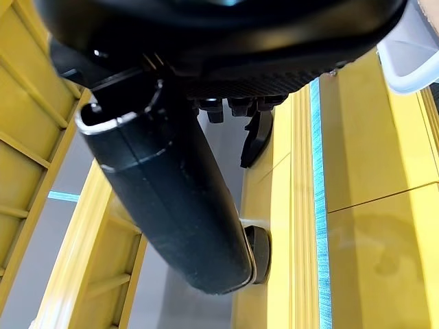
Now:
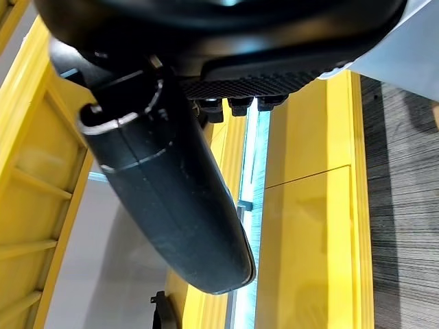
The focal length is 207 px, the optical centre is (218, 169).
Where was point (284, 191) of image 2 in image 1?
[353, 215]
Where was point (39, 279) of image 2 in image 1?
[115, 314]
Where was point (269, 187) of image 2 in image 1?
[333, 211]
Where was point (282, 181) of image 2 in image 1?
[350, 204]
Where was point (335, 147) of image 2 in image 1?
[414, 161]
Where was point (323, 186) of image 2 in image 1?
[406, 206]
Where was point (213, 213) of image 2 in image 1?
on the gripper
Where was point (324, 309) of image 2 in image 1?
out of view
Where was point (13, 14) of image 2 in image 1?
hidden
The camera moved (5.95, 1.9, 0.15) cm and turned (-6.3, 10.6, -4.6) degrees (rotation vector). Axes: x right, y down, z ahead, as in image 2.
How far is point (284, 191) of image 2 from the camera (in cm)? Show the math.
In image 1: (353, 215)
Lens distortion: small
Corrected for the turn = (353, 215) rotated by (6.3, -10.6, 4.6) degrees = (299, 197)
Parallax in x = 299 - 284 = 15 px
Pixels from centre = 299 - 218 = 81 px
Depth = (focal length * move right - pixels from centre * move ahead) / parallax = (207 * 5.95 - 81 * 0.15) / 15 = (1231.65 - 12.15) / 15 = 1219.5 / 15 = 81.3 cm
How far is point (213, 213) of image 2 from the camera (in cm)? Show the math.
In image 1: it moves with the camera, so can't triangulate
Depth by eye: about 7.1 cm
